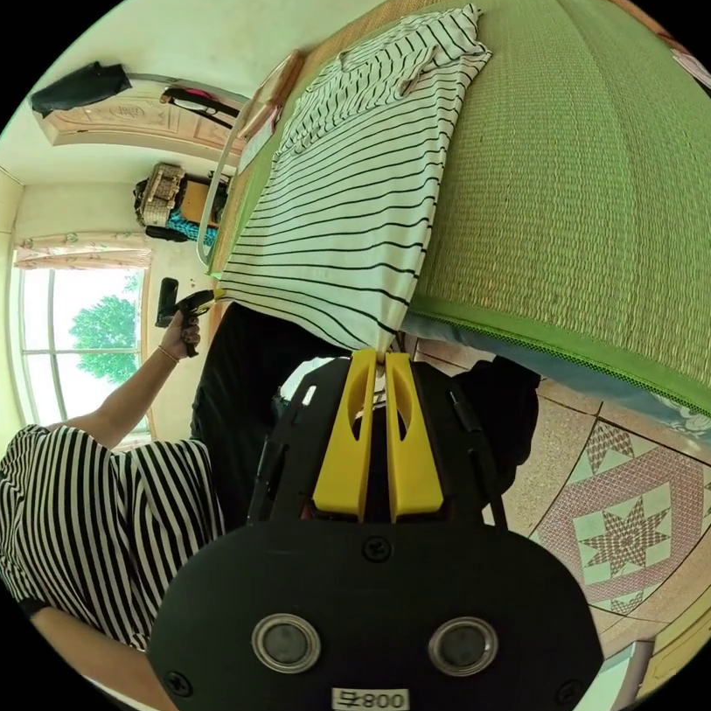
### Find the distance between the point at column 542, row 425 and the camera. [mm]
516

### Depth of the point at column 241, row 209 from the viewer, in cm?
66.3

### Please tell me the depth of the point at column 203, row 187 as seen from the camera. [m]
1.723

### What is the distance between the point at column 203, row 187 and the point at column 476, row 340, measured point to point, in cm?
266.8

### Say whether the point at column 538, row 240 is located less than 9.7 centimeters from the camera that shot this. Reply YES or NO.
NO.

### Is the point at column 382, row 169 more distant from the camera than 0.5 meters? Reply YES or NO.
NO.

